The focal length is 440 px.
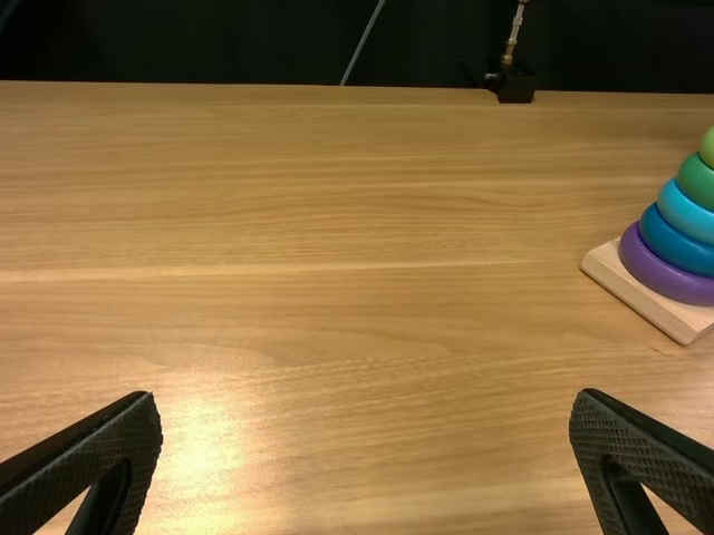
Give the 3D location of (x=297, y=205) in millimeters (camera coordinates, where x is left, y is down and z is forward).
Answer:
(53, -50, 368)

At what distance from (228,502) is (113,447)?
0.494 feet

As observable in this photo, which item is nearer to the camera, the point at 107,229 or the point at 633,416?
the point at 633,416

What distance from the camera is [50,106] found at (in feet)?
1.593

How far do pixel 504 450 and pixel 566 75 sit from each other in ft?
2.145

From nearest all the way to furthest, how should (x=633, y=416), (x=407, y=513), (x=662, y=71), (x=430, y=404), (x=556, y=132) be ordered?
1. (x=633, y=416)
2. (x=407, y=513)
3. (x=430, y=404)
4. (x=556, y=132)
5. (x=662, y=71)

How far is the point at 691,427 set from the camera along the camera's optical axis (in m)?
0.234

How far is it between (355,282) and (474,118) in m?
0.323

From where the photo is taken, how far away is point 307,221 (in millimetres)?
353

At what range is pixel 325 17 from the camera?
0.579 m

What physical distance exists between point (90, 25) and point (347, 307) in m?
0.549

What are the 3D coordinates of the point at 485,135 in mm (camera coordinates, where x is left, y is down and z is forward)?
(-141, -147, 492)

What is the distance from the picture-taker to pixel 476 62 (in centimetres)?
62.5

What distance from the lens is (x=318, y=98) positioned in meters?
0.542

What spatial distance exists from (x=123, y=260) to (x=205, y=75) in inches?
15.68

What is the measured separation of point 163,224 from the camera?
34.0cm

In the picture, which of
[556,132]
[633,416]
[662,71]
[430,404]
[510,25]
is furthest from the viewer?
[662,71]

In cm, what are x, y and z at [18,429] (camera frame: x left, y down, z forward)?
(16.9, 8.1, 21.4)

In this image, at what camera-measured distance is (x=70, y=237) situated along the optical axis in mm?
323

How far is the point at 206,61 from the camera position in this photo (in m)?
0.595

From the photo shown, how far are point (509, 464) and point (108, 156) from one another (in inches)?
16.62

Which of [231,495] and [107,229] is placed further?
[107,229]
